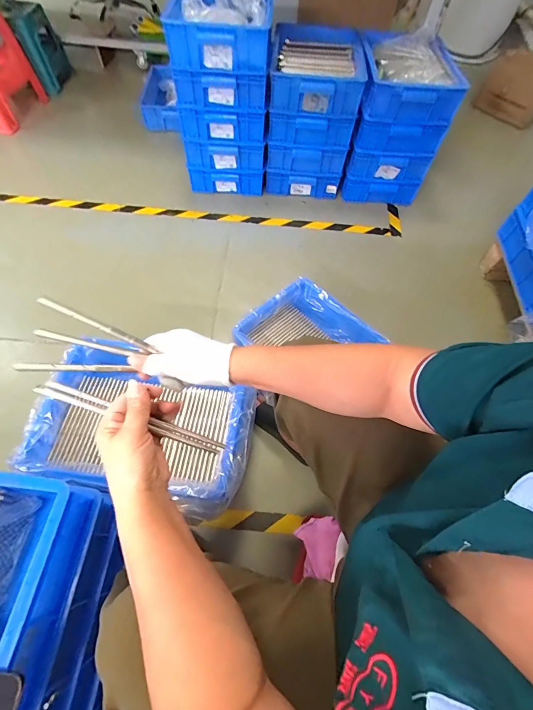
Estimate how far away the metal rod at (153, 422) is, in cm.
38.2
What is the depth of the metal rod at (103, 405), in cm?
38.9
